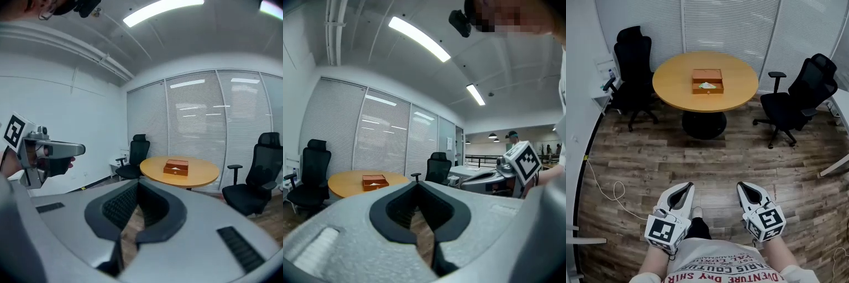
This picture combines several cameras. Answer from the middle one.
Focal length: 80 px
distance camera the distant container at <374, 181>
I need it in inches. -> Around 29.8 in.
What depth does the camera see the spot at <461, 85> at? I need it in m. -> I'd say 2.565 m.
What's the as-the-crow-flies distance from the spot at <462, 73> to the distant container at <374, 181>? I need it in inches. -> Estimated: 132.2 in.
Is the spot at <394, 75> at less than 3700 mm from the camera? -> Yes
